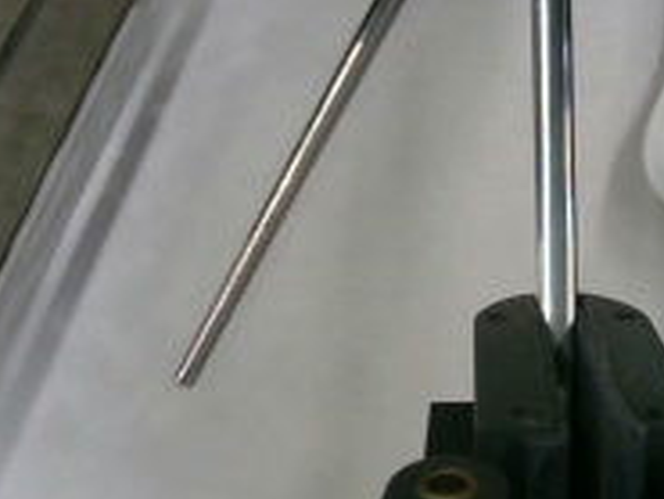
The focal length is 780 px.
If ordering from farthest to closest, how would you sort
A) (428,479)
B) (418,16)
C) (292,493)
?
(418,16) → (292,493) → (428,479)

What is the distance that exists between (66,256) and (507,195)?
11.9 cm

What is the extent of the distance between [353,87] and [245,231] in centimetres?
5.0

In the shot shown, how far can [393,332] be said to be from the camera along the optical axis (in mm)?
189

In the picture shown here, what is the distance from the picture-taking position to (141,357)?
0.21 m

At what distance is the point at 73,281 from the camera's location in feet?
0.73

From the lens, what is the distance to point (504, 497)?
6.6 cm

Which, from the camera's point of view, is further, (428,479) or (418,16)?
(418,16)

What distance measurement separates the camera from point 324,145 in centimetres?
21.8

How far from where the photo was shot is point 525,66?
211 millimetres

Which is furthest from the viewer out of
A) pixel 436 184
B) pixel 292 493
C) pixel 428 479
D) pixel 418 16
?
pixel 418 16

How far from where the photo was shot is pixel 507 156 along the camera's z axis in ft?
0.66

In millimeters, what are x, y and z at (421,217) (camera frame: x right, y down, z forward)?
(23, -8, 200)

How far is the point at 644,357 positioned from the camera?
0.274 feet

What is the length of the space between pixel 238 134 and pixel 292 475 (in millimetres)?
97

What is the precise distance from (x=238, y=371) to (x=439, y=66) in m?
0.10

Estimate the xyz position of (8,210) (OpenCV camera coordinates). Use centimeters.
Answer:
(-8.2, -1.0, 22.6)

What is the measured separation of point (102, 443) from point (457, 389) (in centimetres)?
8.7

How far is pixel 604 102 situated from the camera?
0.654ft

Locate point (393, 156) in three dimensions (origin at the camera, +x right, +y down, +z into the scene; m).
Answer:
(0.017, -0.025, 0.211)

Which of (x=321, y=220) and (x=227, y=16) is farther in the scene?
(x=227, y=16)

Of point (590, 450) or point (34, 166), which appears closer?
point (590, 450)
